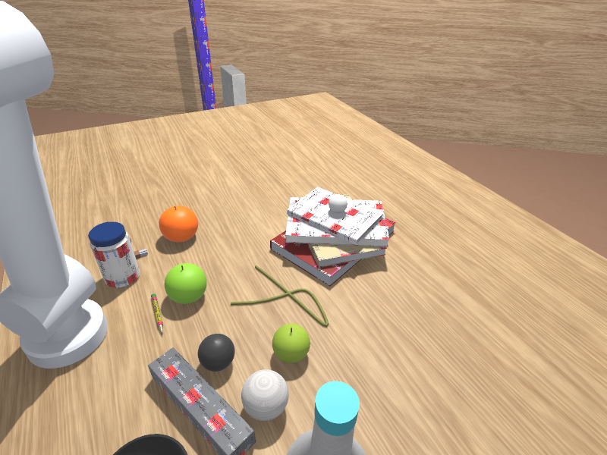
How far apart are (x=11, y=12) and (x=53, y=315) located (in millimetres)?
388

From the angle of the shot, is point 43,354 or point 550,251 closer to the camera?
point 43,354

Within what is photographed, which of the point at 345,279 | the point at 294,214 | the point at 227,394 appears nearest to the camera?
the point at 227,394

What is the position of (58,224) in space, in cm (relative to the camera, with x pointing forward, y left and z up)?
(90.4, 57.0, 0.6)

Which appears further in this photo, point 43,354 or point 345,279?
point 345,279

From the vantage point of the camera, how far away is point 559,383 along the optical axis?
608mm

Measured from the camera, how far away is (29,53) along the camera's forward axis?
0.380 meters

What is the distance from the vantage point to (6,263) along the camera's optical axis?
50.2cm

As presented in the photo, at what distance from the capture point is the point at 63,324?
0.597 meters

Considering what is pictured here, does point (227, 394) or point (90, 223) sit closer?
point (227, 394)

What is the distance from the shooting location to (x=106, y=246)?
0.686 meters

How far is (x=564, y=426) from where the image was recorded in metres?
0.554

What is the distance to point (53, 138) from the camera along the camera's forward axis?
1.273 metres

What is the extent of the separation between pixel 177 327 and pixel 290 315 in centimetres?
20.1

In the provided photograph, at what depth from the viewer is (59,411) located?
0.556m

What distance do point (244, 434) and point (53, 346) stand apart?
33.6 centimetres

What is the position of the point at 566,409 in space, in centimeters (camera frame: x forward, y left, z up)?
(57.5, -39.0, -26.9)

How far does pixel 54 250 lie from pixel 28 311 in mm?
92

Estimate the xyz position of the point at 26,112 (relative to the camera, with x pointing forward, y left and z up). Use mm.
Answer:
(416, 297, 123)

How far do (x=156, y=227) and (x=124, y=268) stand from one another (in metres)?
0.196

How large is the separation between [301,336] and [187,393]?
183mm

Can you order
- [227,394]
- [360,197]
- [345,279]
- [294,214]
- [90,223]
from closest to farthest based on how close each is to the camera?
[227,394]
[345,279]
[294,214]
[90,223]
[360,197]

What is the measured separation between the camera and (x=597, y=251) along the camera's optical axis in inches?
92.25
